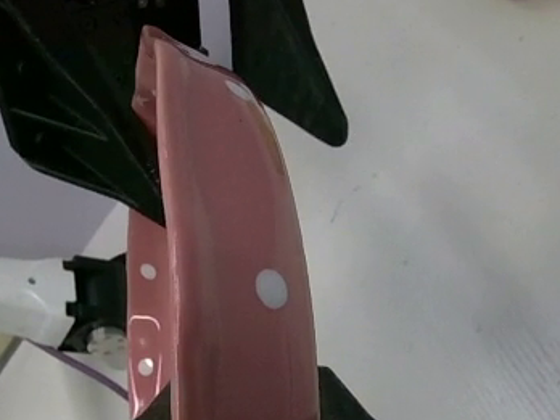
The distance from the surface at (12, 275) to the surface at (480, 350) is 14.6 in.
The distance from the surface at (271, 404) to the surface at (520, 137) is 16.4 in.
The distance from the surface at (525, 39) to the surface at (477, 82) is 1.8 in.
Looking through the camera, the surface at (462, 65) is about 20.7 in away.
